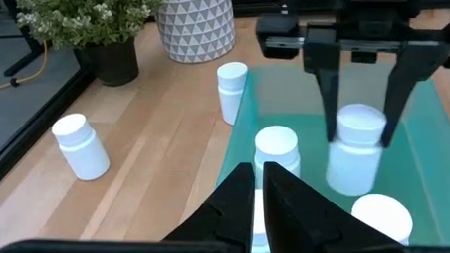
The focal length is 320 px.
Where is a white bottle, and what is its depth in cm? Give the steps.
Position in the image: (73, 131)
Endpoints: (64, 117), (97, 177)
Span in pixels = √((97 - 64)² + (177 - 117)²) = 68 px
Real span ≈ 7.8 cm
Distance from the camera = focal length · real span / span in pixels = 320 · 7.8 / 68 = 36.7 cm
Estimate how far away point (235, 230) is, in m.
0.06
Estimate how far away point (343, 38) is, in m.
0.27
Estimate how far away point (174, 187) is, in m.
0.35
